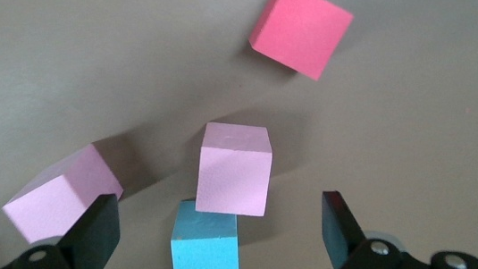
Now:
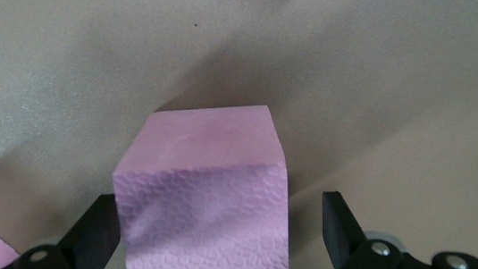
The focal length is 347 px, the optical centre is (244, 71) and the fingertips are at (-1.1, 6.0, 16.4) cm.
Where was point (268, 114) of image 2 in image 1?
[266, 132]
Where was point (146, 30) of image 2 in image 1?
[212, 81]
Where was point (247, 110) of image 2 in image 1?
[256, 128]
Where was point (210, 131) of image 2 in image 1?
[239, 136]
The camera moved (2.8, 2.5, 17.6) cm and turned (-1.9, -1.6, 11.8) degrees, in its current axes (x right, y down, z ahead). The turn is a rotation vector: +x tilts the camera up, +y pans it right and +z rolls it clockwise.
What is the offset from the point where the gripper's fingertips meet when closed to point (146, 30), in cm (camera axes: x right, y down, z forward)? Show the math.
In image 1: (212, 81)
Lens distortion: small
Without the rotation = (212, 81) rotated by (1.9, 1.6, -11.8) degrees = (223, 75)
Parallax in x = 223 − 146 = 77 px
Pixels from centre = 223 − 244 = -21 px
Depth = (focal length × move right − pixels from centre × move ahead) ÷ parallax = (347 × 2.8 − (-21) × 17.6) ÷ 77 = (971.6 − (-369.6)) ÷ 77 = 1341.2 ÷ 77 = 17.4 cm
Right of the camera = (x − centre x) × depth ÷ focal length = (146 − 244) × 17.4 ÷ 347 = -4.9 cm
Down from the camera = (y − centre y) × depth ÷ focal length = (30 − 71) × 17.4 ÷ 347 = -2.1 cm
From the fingertips = (right, down, depth) − fingertips = (-4.9, -2.1, 17.4) − (-1.1, 6.0, 16.4) = (-3.8, -8.1, 1.0) cm
If I closed now, would that point be between the fingertips? no
